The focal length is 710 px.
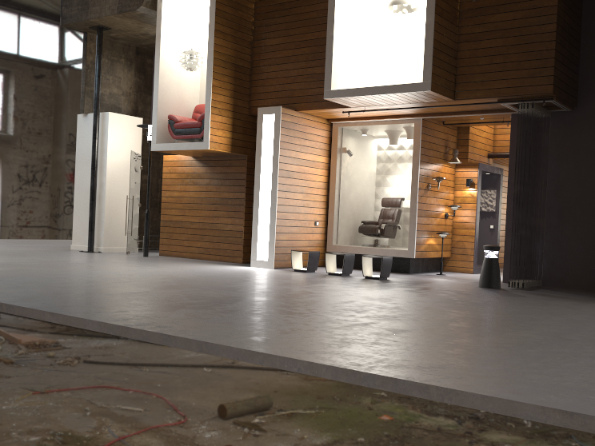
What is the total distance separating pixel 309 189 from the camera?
14255mm

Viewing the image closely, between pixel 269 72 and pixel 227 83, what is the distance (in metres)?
0.92

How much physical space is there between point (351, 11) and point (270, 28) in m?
2.16

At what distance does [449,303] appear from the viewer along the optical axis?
882 cm

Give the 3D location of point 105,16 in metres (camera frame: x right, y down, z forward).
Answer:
(-4.09, -4.39, 15.02)

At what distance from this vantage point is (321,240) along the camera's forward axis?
48.2 feet

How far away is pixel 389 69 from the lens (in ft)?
44.3

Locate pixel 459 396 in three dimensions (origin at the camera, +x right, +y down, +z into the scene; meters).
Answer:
(0.94, 1.00, 4.11)

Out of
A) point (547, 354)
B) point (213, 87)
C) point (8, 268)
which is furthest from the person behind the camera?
point (213, 87)

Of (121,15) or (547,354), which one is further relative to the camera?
(121,15)

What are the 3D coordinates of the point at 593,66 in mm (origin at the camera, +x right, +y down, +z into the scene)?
(4935, -2611, 11991)

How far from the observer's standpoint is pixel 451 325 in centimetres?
681

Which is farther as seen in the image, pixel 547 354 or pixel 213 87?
pixel 213 87

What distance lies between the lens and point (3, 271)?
10.2m

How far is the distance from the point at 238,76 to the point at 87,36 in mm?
4524

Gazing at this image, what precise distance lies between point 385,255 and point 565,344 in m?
8.05

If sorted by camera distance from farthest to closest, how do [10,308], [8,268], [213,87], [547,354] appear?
1. [213,87]
2. [8,268]
3. [10,308]
4. [547,354]

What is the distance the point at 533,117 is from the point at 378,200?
202 inches

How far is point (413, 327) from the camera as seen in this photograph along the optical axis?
6.57 m

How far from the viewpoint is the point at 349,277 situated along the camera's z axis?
12.2 meters

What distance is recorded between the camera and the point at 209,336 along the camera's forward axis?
216 inches

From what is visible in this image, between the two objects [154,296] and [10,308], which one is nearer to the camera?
[10,308]

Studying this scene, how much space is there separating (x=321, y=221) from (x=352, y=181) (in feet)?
4.14
